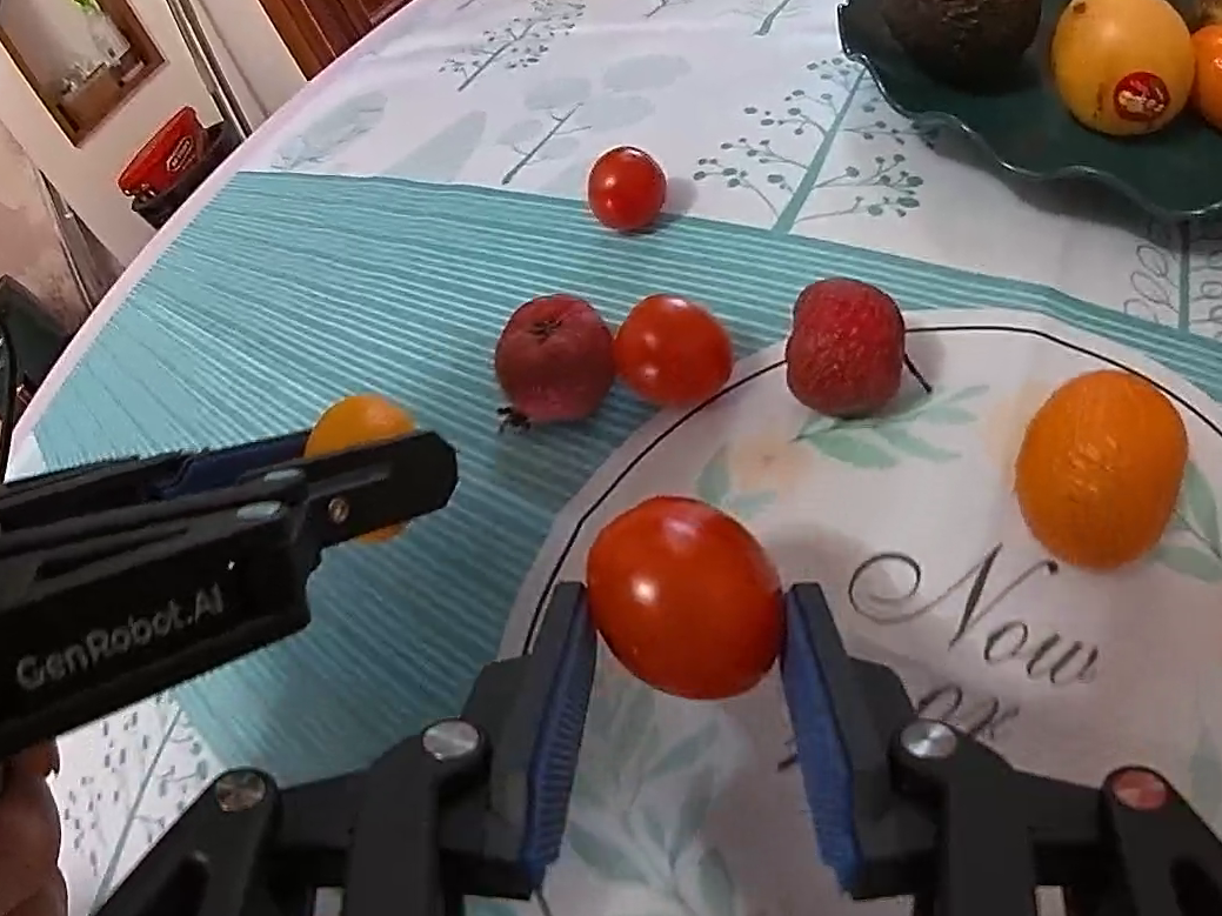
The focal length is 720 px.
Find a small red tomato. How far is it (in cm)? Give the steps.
Location: (673, 356)
Opposite edges: (624, 321), (724, 384)
Size in pixels = √((724 - 624)² + (384 - 321)²) = 118 px
Physical size ≈ 3.0 cm
Distance from the camera = focal length · physical size / size in pixels = 720 · 3.0 / 118 = 18.3 cm
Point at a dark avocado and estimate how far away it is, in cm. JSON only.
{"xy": [961, 1], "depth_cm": 20.1}
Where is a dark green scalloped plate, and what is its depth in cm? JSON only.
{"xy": [1183, 171], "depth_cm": 18.8}
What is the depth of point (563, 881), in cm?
12.9
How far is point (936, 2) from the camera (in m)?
0.206
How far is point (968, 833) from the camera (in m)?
0.061
